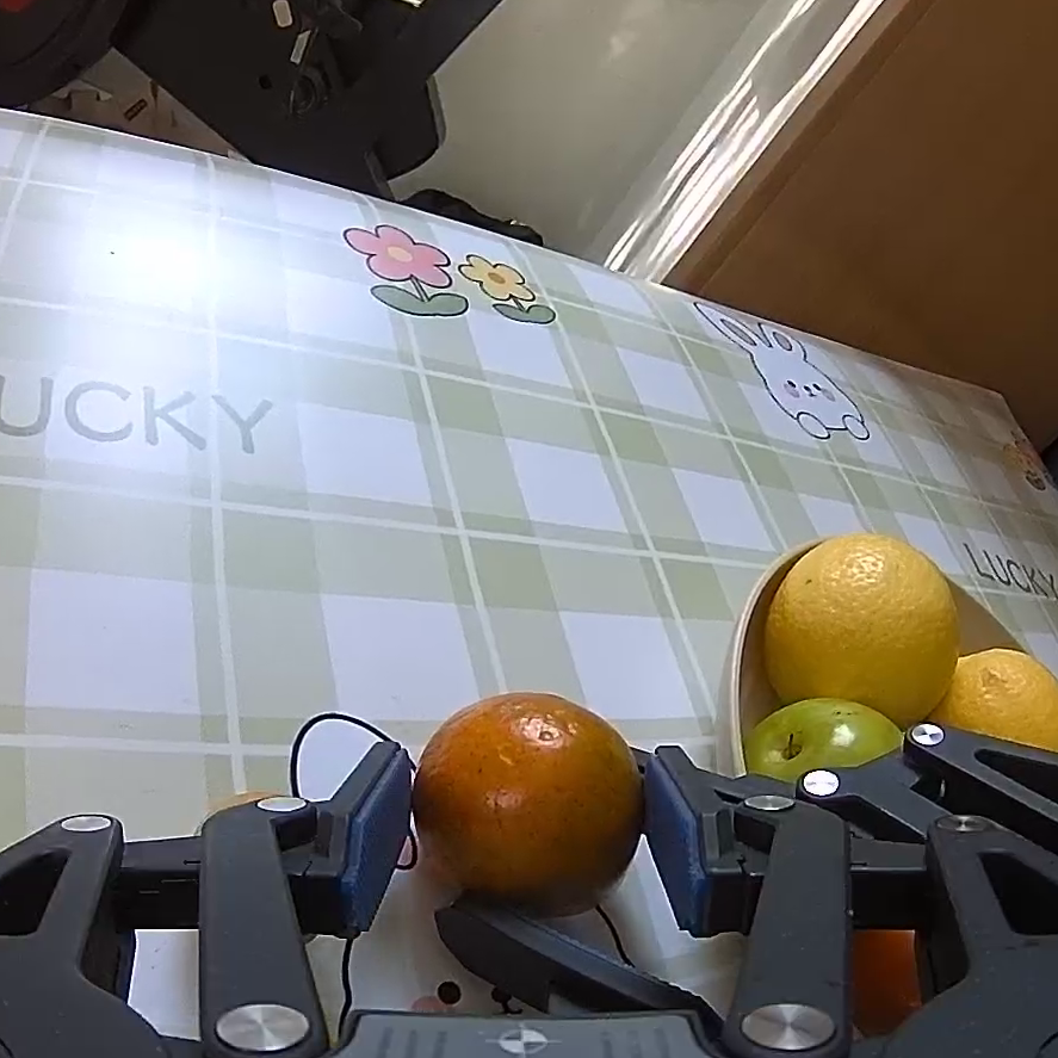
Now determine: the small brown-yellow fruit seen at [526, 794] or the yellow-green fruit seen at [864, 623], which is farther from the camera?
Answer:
the yellow-green fruit
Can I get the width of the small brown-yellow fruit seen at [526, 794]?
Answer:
roughly 0.04 metres
